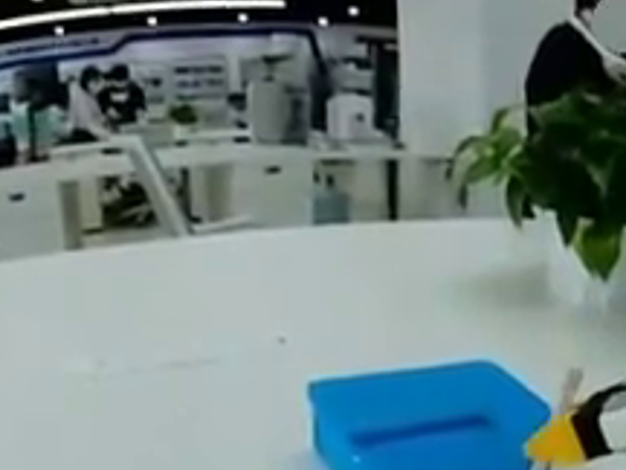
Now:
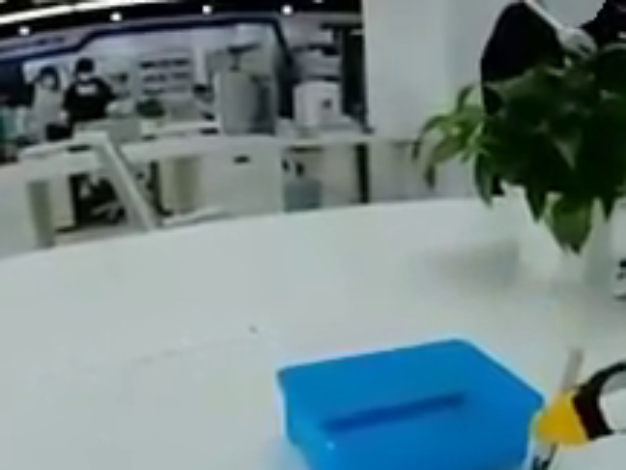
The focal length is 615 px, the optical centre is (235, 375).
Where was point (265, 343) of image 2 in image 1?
[291, 356]
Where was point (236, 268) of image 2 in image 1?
[266, 278]
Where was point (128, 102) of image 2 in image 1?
[162, 107]
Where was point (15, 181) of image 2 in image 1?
[46, 180]
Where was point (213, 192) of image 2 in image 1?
[243, 201]
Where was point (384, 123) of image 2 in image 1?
[415, 139]
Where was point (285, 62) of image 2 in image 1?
[319, 73]
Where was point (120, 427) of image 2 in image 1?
[147, 431]
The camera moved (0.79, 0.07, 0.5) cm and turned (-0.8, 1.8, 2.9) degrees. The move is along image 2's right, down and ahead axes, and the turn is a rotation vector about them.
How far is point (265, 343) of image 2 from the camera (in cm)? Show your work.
Match in image 1: (291, 356)
Lens distortion: small
With the camera's turn undone = (291, 356) rotated by (0.8, -1.8, -2.9) degrees = (270, 345)
Shift in x = 270 − 265 = 5 px, too small to triangulate
Estimated depth ≈ 64.1 cm
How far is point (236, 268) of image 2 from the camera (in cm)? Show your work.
Match in image 1: (266, 278)
Lens distortion: small
With the camera's turn undone = (266, 278) rotated by (0.8, -1.8, -2.9) degrees = (242, 268)
Shift in x = 242 − 236 = 6 px, too small to triangulate
Estimated depth ≈ 88.5 cm
